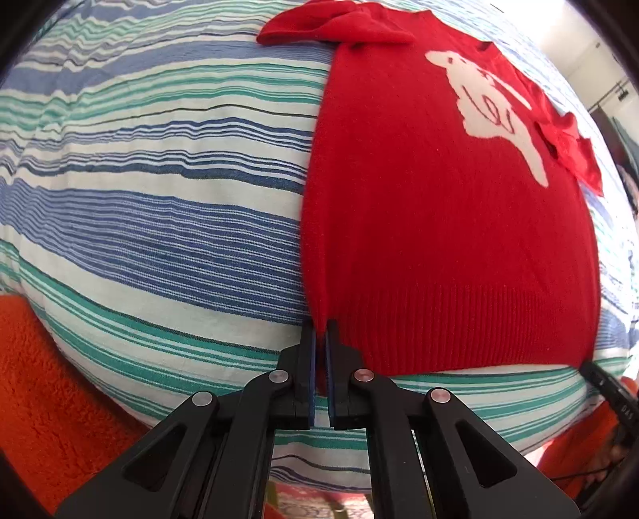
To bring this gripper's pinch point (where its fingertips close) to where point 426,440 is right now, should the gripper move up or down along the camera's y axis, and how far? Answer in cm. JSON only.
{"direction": "down", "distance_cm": 2.1}

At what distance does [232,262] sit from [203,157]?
6.1 cm

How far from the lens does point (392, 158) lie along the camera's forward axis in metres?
0.12

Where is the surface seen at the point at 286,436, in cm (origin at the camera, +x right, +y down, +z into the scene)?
(-1.3, 7.3, 8.6)

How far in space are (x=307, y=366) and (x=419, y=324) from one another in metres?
0.06

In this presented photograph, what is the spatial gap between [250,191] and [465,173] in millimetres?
124

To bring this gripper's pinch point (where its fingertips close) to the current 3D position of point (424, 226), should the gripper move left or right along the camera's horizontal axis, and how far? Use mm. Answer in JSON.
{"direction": "right", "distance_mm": 53}

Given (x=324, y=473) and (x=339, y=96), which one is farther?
(x=339, y=96)

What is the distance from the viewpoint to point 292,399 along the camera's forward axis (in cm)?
6.9

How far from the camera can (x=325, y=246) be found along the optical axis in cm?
10.5

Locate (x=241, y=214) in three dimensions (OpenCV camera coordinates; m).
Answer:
(-0.034, -0.022, 0.105)

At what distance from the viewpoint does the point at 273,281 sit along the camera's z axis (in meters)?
0.10

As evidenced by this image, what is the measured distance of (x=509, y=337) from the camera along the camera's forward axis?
0.10 m

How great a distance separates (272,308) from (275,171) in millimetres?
64

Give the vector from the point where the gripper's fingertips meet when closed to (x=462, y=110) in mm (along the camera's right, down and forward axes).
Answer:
(114, -156, 9)

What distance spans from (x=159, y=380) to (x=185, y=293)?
1.61 inches

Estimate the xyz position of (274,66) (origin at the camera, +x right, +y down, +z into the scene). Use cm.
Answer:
(-3.1, -14.4, 13.4)

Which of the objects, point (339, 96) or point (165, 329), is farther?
point (339, 96)

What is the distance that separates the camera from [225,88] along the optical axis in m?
0.12

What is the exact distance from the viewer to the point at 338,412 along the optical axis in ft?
0.21

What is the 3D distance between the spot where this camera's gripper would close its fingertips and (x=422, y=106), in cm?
16.1

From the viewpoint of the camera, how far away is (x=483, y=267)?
111mm

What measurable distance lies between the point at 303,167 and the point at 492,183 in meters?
0.12

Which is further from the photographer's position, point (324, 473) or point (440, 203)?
point (440, 203)

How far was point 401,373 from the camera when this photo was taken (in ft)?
0.32
